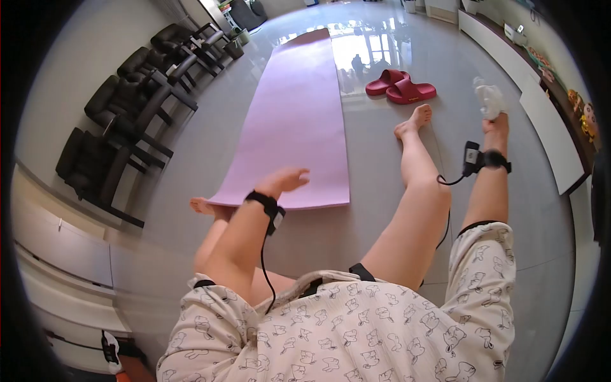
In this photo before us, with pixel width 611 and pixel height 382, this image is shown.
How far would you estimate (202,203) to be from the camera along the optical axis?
0.783 meters

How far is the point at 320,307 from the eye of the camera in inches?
11.98

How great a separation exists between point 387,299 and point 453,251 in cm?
13.2

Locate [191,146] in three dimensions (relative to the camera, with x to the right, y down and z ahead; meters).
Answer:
(-1.002, -0.431, 1.407)

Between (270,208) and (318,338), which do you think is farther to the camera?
(270,208)

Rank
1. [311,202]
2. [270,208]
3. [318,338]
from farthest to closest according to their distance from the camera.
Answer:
[311,202] > [270,208] > [318,338]

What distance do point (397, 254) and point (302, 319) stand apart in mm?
260

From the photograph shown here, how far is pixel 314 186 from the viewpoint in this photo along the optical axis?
2.179 ft

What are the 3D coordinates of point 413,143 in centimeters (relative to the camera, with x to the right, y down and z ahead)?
(36.2, -18.7, 59.1)

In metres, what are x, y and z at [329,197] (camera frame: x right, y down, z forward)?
(0.069, 0.001, 0.649)

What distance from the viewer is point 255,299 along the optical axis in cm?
46.4

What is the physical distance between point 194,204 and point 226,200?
22.2 centimetres

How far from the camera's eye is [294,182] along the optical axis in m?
0.443

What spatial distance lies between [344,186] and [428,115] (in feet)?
1.581

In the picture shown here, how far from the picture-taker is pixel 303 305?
0.324 meters

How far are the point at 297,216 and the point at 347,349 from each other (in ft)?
1.593

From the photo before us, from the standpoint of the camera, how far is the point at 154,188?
1.347m

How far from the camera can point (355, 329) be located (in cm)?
22.2

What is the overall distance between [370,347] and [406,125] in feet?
2.464

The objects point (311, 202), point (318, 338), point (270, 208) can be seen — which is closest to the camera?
point (318, 338)

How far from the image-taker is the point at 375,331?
19.7 cm
